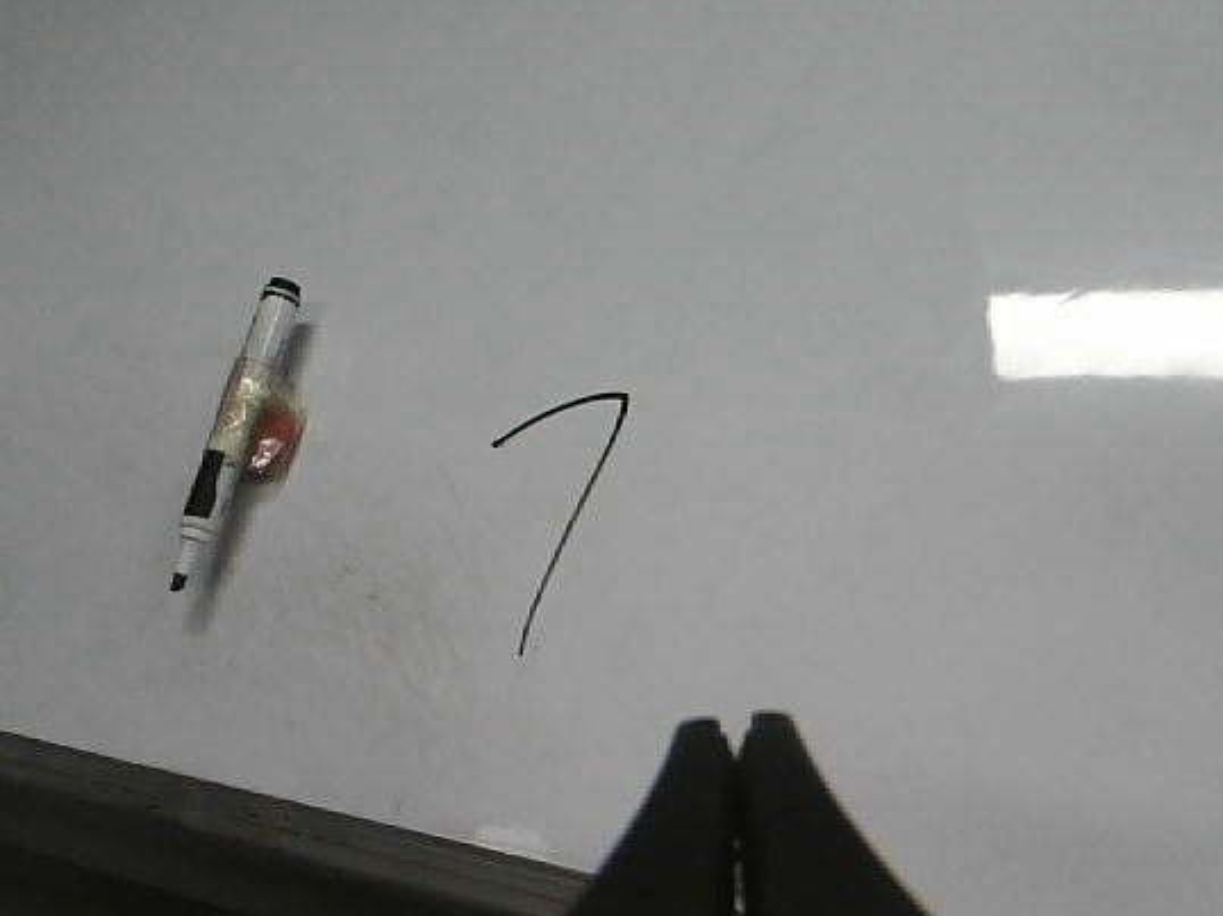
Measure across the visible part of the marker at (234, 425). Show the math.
Actual size ≈ 13.5 cm
Edge pixels: (176, 589), (286, 281)
Size in pixels = √((286 - 176)² + (589 - 281)²) = 327 px
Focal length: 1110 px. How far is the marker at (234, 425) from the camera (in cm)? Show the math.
Depth = focal length · actual size / size in pixels = 1110 · 13.5 / 327 = 45.8 cm
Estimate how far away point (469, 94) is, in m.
0.506
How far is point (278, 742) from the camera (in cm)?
42.3
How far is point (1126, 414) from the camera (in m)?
0.351
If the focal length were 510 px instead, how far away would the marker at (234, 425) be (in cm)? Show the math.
Depth = focal length · actual size / size in pixels = 510 · 13.5 / 327 = 21.1 cm
